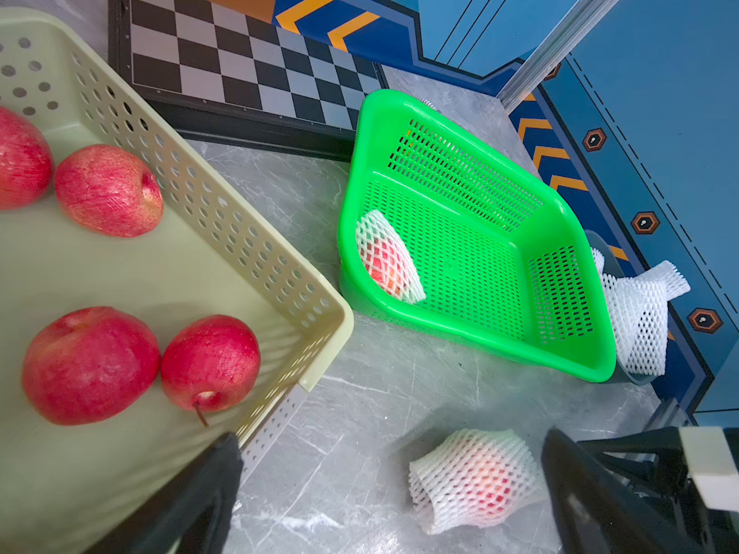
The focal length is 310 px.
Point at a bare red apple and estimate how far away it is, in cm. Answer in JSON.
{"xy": [109, 197], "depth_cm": 21.1}
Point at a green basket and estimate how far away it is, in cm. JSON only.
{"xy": [491, 231], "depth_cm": 51.0}
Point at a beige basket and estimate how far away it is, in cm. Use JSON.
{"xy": [54, 483], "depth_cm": 18.4}
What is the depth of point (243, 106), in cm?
31.7
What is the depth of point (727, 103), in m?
0.518
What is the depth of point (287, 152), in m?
0.367
